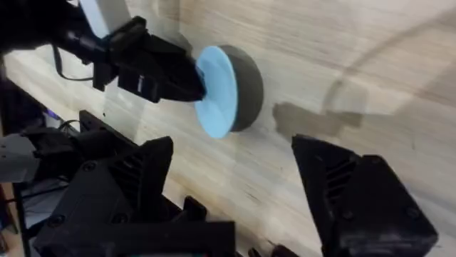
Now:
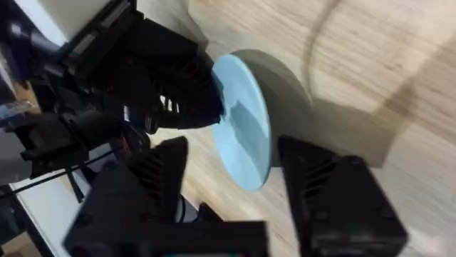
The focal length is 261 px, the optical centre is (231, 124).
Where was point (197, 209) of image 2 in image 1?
[180, 208]
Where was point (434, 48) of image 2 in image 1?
[311, 20]
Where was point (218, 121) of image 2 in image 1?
[201, 99]
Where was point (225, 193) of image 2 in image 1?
[206, 175]
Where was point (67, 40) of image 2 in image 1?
[108, 33]
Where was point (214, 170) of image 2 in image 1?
[196, 156]
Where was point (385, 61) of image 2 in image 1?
[293, 33]
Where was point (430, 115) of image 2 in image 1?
[319, 56]
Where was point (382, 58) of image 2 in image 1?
[291, 32]
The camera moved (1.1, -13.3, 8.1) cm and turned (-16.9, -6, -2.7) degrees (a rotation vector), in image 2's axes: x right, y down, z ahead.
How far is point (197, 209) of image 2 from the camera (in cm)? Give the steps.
In image 1: (180, 208)
Lens distortion: small
With the camera's turn undone = (180, 208) rotated by (16.9, 6, 2.7) degrees = (208, 126)
Parallax in y = 126 - 209 = -83 px
Pixels from centre = 126 - 124 = 2 px
Depth = (focal length * move down - pixels from centre * move ahead) / parallax = (261 * (-13.3) - 2 * 8.1) / (-83) = (-3471.3 - 16.2) / (-83) = -3487.5 / (-83) = 42.0 cm
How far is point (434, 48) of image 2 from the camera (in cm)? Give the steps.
In image 1: (311, 20)
Lens distortion: small
With the camera's turn undone = (311, 20) rotated by (16.9, 6, 2.7) degrees = (369, -86)
Parallax in y = -86 - 48 = -134 px
Pixels from centre = -86 - 124 = -210 px
Depth = (focal length * move down - pixels from centre * move ahead) / parallax = (261 * (-13.3) - (-210) * 8.1) / (-134) = (-3471.3 - (-1701)) / (-134) = -1770.3 / (-134) = 13.2 cm
